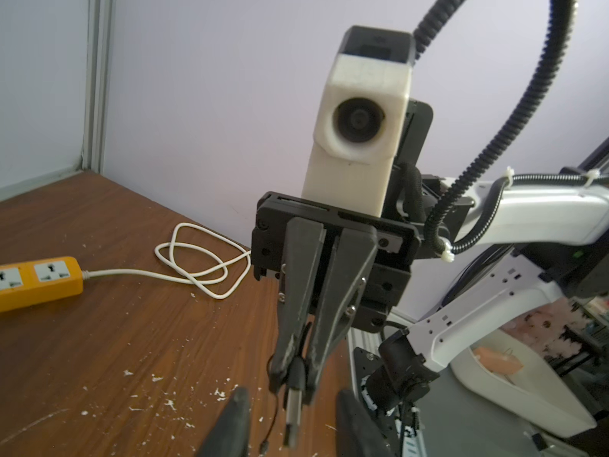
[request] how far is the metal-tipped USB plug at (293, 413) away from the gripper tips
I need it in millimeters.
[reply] 7 millimeters.
